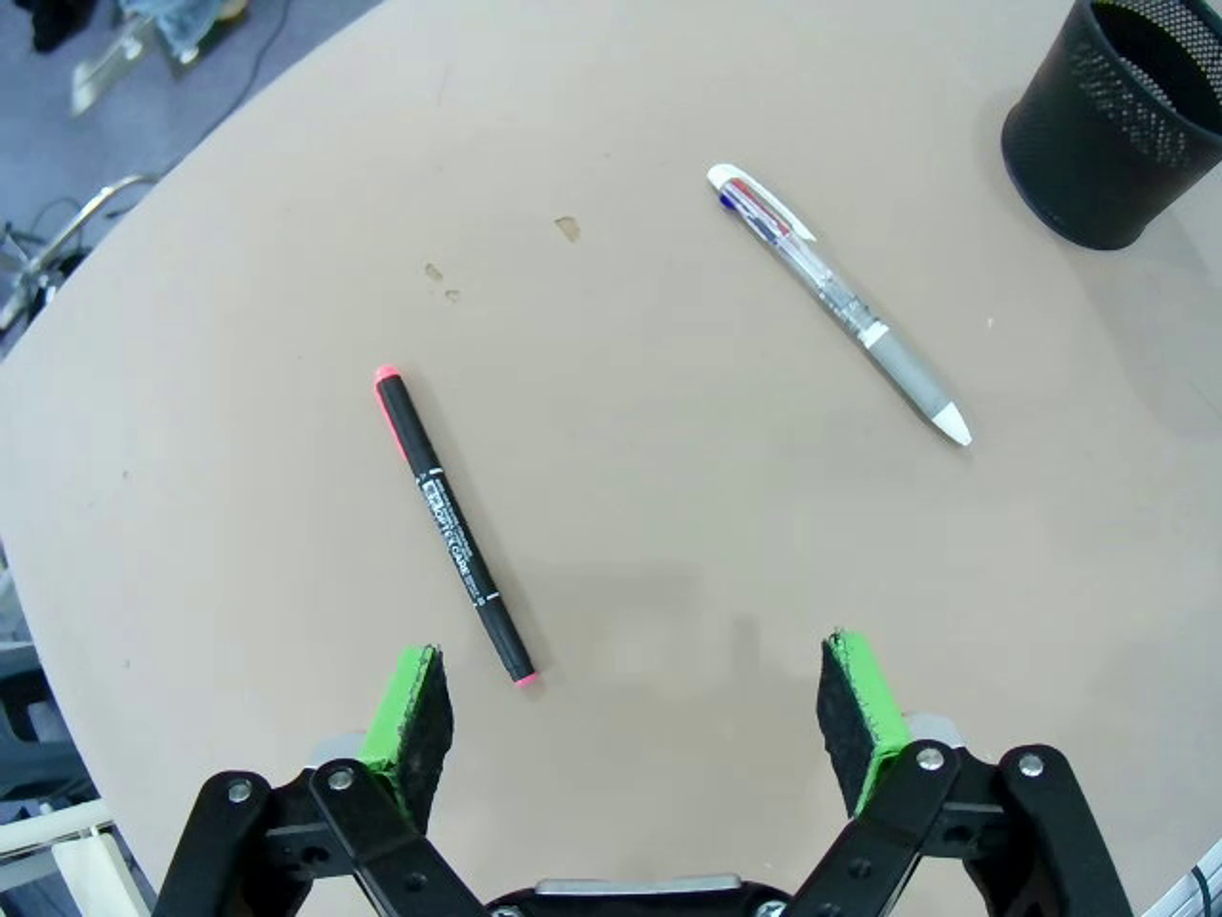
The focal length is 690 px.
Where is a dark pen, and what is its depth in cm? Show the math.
Location: (392, 392)
Endpoints: (380, 367), (526, 685)
Apparent size = √((526 − 380)² + (685 − 367)²) = 350 px
True size ≈ 13.3 cm
Depth = focal length × true size / apparent size = 690 × 13.3 / 350 = 26.2 cm
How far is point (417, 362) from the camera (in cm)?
26.7
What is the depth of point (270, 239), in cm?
28.6
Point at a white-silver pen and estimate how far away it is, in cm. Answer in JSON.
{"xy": [739, 191], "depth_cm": 24.9}
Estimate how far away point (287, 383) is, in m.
0.276
